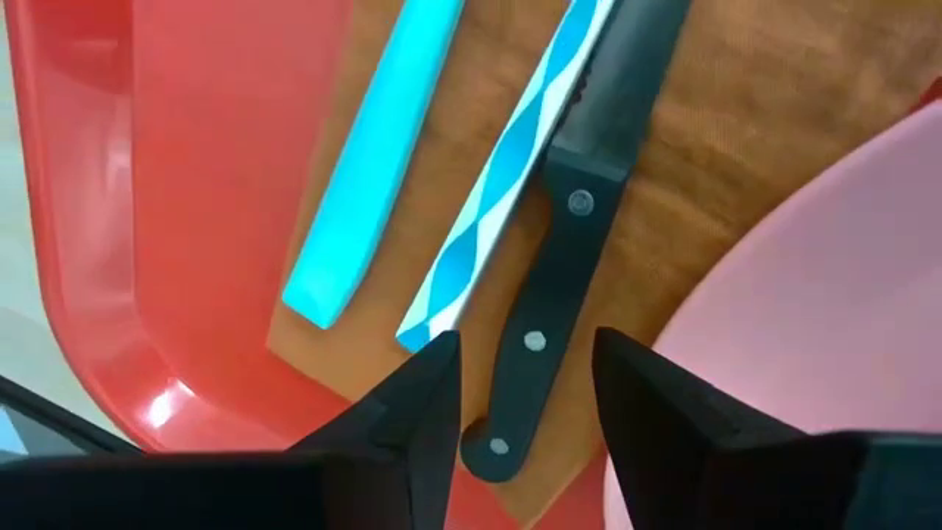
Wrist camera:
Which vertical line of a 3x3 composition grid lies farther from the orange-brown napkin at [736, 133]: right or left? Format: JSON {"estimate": "left"}
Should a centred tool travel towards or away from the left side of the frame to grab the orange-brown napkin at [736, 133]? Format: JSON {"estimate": "away from"}
